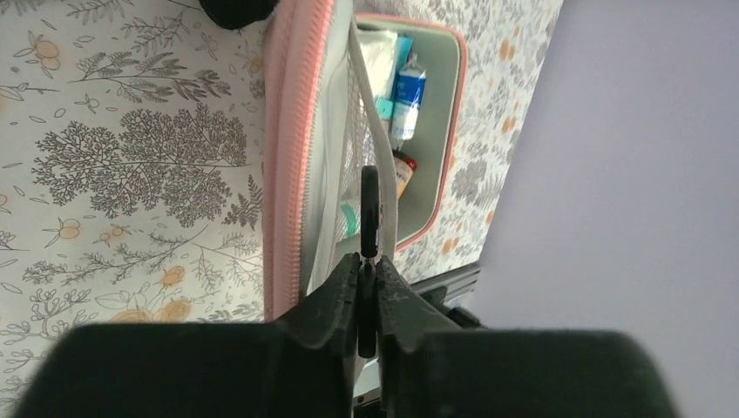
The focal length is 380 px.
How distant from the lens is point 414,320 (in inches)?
3.17

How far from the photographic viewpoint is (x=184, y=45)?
0.281 m

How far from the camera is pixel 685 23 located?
0.752 meters

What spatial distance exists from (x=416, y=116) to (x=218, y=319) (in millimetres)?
332

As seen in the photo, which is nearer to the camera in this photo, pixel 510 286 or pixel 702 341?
pixel 702 341

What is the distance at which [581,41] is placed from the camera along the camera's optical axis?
2.833ft

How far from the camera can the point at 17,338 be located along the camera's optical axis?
0.262 m

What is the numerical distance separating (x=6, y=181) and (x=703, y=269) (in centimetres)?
103.8

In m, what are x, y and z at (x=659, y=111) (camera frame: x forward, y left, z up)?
(0.781, -0.607, 0.213)

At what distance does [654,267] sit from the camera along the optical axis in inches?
31.21

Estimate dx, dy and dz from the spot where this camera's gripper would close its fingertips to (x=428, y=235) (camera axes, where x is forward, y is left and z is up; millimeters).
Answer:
(569, -111, -25)

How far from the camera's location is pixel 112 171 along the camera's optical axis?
10.71 inches

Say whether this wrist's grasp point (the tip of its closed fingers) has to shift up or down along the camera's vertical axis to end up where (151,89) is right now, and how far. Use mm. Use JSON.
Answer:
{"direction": "up", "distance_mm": 110}

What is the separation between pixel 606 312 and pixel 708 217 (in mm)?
280

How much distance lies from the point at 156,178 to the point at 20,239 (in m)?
0.092

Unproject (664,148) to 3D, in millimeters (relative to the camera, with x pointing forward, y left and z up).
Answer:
(777, -615, 135)

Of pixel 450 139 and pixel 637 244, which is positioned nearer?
pixel 450 139

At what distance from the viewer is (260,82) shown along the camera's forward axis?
340 millimetres

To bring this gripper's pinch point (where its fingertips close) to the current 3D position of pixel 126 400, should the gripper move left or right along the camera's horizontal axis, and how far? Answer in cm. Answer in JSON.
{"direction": "left", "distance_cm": 1.8}

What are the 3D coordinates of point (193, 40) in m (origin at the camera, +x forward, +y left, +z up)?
(0.285, 0.136, 0.133)

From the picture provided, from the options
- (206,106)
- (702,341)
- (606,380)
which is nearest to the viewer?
(606,380)

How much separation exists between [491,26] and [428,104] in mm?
275

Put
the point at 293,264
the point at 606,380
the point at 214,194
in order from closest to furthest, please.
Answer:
the point at 606,380 < the point at 293,264 < the point at 214,194

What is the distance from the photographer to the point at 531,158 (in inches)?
36.75

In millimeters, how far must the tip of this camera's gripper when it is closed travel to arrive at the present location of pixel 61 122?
232

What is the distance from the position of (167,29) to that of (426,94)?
0.300m
